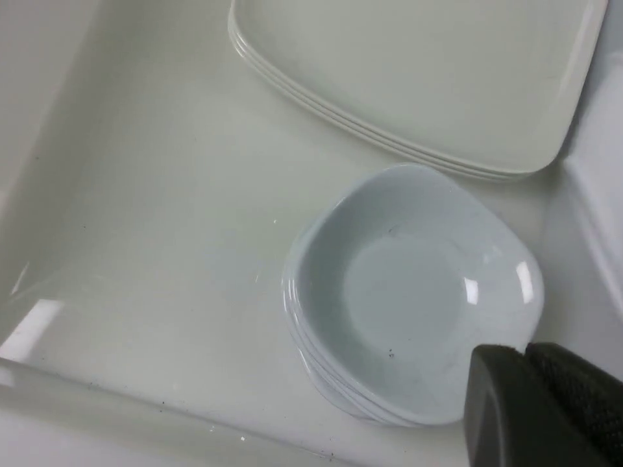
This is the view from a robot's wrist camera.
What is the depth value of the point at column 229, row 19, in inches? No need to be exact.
15 in
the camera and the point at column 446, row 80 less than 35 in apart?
yes
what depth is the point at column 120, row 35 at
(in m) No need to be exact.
0.40 m
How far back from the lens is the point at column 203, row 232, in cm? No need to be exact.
37 cm
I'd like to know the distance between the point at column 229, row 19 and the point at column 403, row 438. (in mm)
282 mm
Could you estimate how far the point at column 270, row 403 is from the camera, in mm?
348 mm
